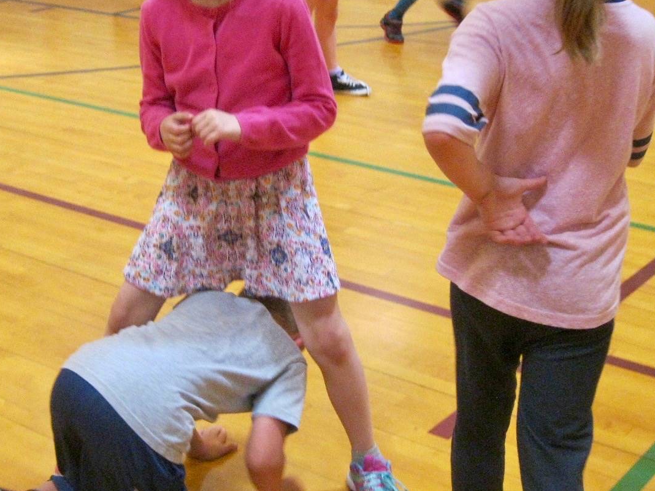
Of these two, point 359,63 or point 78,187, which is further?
point 359,63

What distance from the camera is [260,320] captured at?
1.86 m

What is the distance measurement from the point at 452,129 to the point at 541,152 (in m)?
0.17

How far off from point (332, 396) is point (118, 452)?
0.43 m

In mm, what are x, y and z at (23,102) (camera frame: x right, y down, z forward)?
(-1235, -581, 4548)

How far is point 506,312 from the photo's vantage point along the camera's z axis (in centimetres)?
149

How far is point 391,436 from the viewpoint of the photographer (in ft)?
7.32

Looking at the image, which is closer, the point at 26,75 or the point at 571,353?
the point at 571,353

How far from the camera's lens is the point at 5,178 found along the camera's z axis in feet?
12.0

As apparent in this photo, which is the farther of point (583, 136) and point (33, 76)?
point (33, 76)

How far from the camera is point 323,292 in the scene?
6.17 ft

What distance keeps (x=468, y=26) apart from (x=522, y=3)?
0.07 meters

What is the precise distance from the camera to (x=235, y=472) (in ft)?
6.95

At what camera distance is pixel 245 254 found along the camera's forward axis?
1.92 metres

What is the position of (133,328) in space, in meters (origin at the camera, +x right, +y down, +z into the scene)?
(-0.32, 0.14, 1.85)

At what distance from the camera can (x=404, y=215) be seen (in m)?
3.40

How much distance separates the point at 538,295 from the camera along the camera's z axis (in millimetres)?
1476

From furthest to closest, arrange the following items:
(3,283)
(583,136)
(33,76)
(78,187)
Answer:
(33,76) > (78,187) > (3,283) > (583,136)

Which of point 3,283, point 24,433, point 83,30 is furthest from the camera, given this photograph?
point 83,30

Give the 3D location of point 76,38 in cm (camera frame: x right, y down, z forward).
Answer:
(-128, -106, 573)

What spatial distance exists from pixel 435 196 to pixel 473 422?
196 cm

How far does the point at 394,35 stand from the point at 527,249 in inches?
176

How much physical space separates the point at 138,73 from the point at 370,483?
3.44 m
